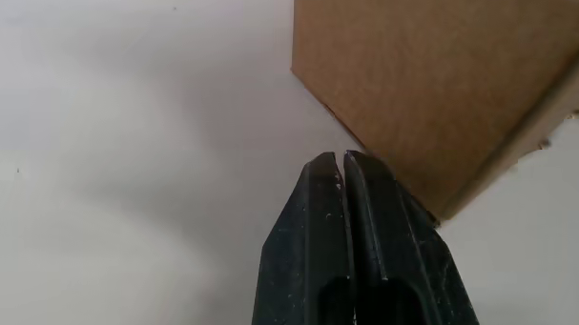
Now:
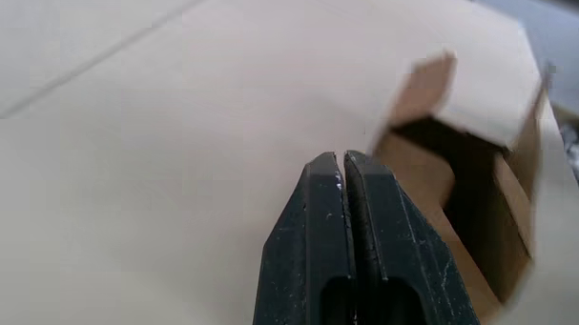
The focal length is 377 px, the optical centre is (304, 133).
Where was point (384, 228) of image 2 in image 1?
on the gripper
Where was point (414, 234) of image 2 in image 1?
on the gripper
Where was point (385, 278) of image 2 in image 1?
on the gripper
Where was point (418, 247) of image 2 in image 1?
on the gripper
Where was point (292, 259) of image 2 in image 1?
on the gripper
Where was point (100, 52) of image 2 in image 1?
out of view
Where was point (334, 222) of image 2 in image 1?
on the gripper
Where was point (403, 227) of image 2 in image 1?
on the gripper
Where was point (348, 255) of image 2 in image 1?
on the gripper
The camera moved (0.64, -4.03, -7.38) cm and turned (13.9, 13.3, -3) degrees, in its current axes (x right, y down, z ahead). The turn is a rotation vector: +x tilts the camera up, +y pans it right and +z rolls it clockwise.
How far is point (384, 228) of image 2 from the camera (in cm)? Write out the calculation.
Same point in image 1: it moves with the camera, so can't triangulate
Estimated depth ≈ 6.4 cm
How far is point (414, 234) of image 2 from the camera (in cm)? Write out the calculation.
Same point in image 1: it moves with the camera, so can't triangulate
Estimated depth ≈ 6.4 cm
